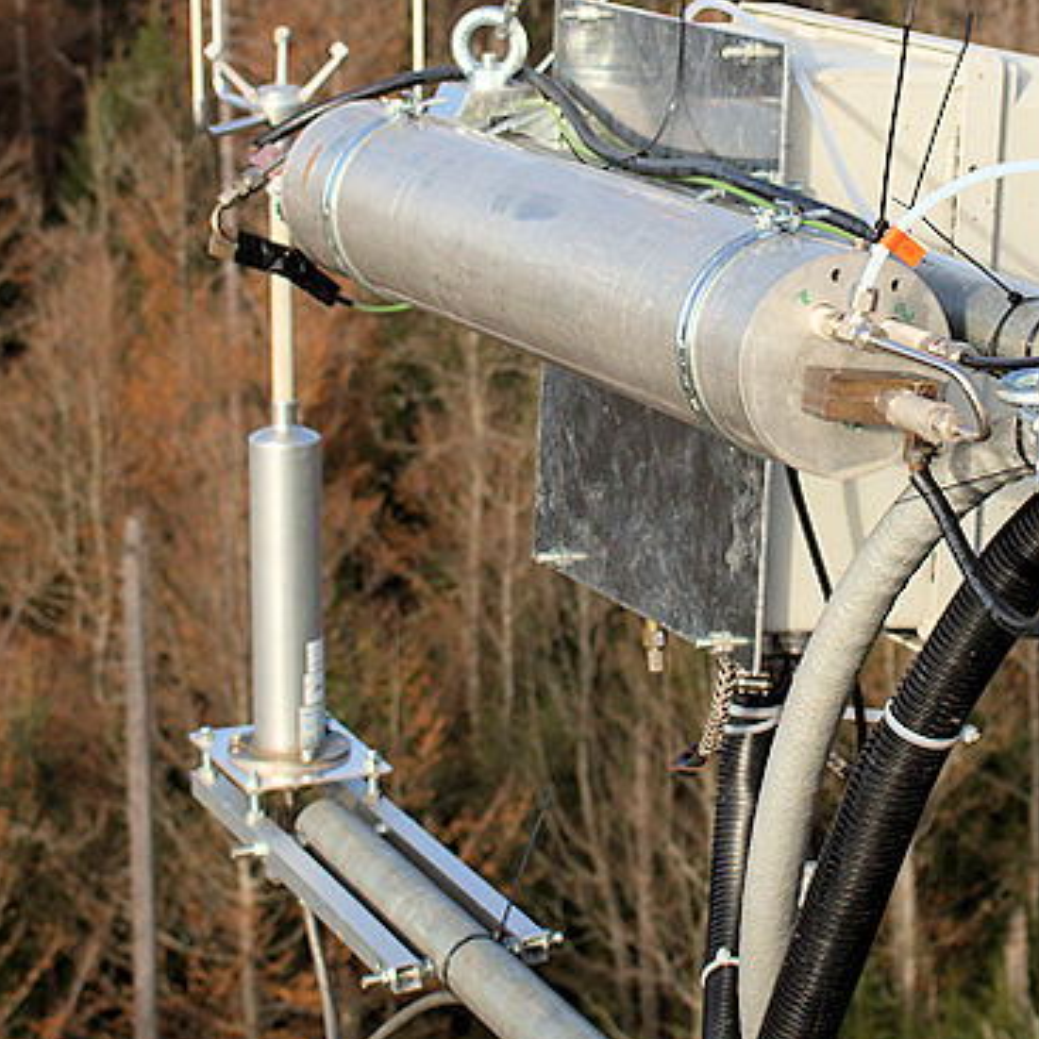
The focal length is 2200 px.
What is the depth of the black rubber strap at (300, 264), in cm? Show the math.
Edges: (234, 248), (353, 304)
Actual size ≈ 25.2 cm
Apparent size = √((353 − 234)² + (304 − 248)²) = 132 px
Distance from the camera = focal length × actual size / apparent size = 2200 × 25.2 / 132 = 420.0 cm
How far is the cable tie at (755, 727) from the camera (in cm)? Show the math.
Edges: (722, 728), (777, 717)
Actual size ≈ 9.2 cm
Apparent size = √((777 − 722)² + (728 − 717)²) = 56 px
Distance from the camera = focal length × actual size / apparent size = 2200 × 9.2 / 56 = 361.4 cm
